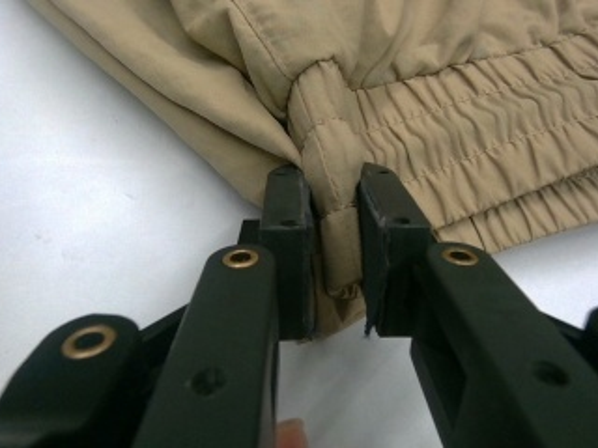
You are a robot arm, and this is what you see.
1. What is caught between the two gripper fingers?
a folded edge of the garment
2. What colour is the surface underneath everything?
white
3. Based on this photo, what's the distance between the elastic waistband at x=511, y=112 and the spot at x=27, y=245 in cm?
They're about 14.0 centimetres apart.
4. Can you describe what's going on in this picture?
A gripper with two dark jaws is pinching the edge of a tan piece of clothing with a gathered, elastic-looking band. The garment lies on a plain white surface, and a bit of what looks like a fingertip shows at the bottom edge.
